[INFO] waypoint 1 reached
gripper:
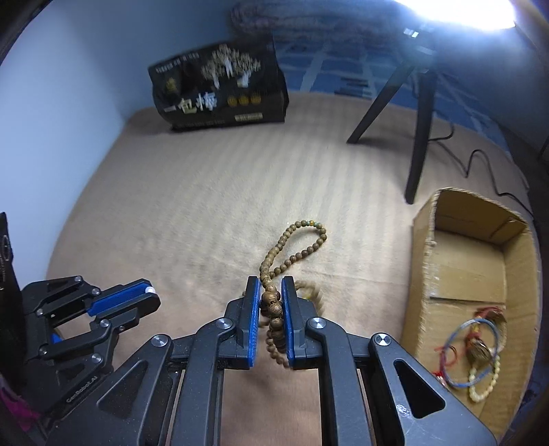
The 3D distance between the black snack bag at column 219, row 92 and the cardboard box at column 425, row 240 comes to three hundred thirty-seven millimetres.
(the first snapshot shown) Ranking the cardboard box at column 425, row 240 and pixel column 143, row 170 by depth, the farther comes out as pixel column 143, row 170.
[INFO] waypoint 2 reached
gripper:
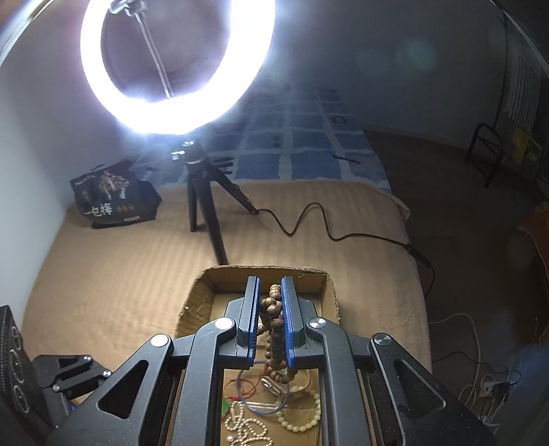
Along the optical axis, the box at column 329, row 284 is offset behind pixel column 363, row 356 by one hundred seventy-five millimetres.
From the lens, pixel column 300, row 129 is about six hundred seventy-one millimetres away.
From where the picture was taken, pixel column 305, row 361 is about sixty-five millimetres away.
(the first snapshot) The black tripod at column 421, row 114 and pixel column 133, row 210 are four hundred eight millimetres apart.
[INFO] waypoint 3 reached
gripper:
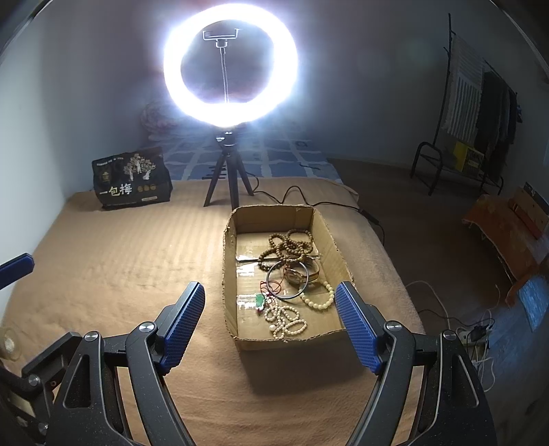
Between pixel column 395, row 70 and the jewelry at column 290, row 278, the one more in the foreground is the jewelry at column 290, row 278.
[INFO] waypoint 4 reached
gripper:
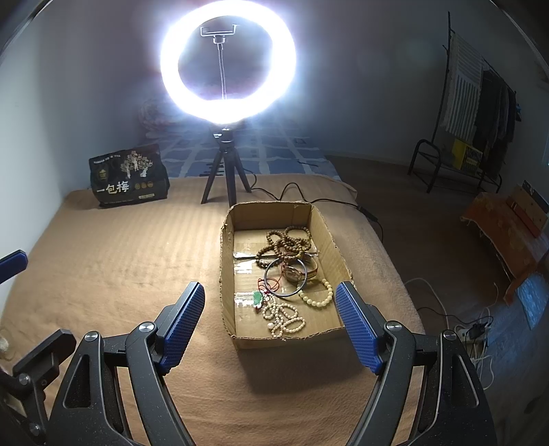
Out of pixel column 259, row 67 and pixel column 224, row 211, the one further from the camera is pixel column 224, row 211.
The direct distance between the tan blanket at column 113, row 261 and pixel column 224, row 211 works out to two hundred eighty-two millimetres.
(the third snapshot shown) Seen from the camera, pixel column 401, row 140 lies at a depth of one thousand five hundred eighty-five millimetres.
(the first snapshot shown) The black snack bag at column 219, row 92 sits two hundred eighty millimetres from the camera.
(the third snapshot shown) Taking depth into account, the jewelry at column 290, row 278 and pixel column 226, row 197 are three hundred seven millimetres apart.
